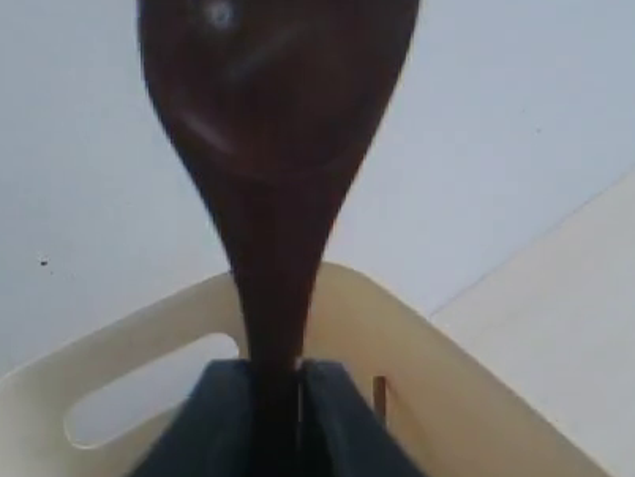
left or right of the jaws: the cream bin at (515, 466)
=> right
In the wrist camera's image, what's the vertical gap between the cream bin at (515, 466) and the gripper's pointing direction? Measure in centimeters.
=> 9.0 cm down
What distance along the pointing axis separates the jaws from the cream bin at (515, 466)? Measure in centimeters.
=> 10.1 cm
